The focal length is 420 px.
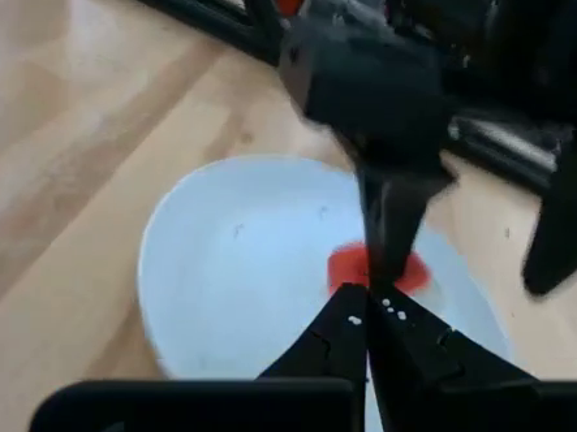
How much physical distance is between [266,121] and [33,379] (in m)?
0.23

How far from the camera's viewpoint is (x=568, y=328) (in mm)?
289

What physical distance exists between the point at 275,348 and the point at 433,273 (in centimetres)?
12.6

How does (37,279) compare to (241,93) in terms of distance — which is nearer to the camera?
(37,279)

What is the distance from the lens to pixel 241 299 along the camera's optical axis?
0.18 m

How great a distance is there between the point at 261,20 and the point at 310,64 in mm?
336

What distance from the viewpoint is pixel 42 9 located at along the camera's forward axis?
31.4 centimetres

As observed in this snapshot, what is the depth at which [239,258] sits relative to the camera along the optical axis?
0.652 feet

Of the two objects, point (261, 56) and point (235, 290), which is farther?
point (261, 56)

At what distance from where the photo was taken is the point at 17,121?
225 millimetres

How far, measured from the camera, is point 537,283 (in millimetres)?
186

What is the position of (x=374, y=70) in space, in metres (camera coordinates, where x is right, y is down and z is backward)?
(0.021, -0.036, -0.102)

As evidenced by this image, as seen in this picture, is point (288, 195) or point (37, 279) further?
point (288, 195)

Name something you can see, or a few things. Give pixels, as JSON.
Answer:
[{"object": "red donut", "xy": [348, 267]}]

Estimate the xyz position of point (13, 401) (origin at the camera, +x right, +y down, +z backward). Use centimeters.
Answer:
(-8.5, 5.7, -13.6)

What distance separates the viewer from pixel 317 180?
0.26 metres

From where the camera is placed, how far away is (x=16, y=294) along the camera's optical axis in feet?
0.53

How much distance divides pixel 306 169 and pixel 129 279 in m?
0.12
